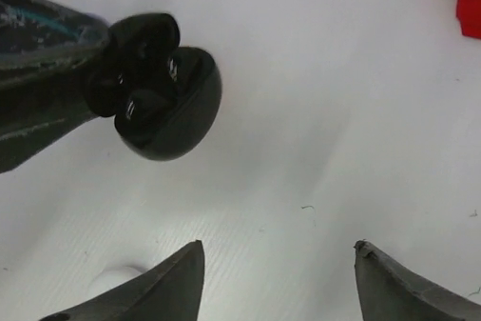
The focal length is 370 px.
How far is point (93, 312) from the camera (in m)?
0.078
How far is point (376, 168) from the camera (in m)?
0.286
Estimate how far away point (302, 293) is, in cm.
27.5
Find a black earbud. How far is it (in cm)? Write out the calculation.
Pixel: (168, 114)
Opposite edges: (132, 149), (216, 66)
Size in pixels = √((216 − 132)² + (149 − 66)²) = 118 px
Actual size ≈ 4.5 cm
Depth = focal length × actual size ÷ size in pixels = 370 × 4.5 ÷ 118 = 14.1 cm
